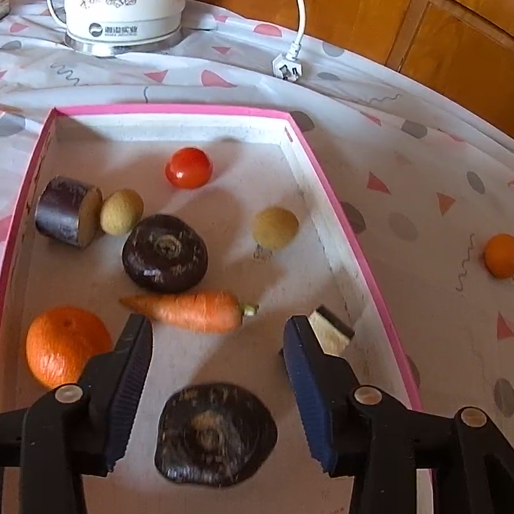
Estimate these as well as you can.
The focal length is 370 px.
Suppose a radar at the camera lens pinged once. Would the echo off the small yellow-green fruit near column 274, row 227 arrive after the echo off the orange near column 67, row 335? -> Yes
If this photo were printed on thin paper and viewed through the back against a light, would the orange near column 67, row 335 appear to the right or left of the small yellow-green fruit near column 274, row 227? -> Right
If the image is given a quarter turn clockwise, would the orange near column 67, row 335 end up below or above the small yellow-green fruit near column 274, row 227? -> Above
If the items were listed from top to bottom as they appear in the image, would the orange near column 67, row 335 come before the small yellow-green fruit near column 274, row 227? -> No
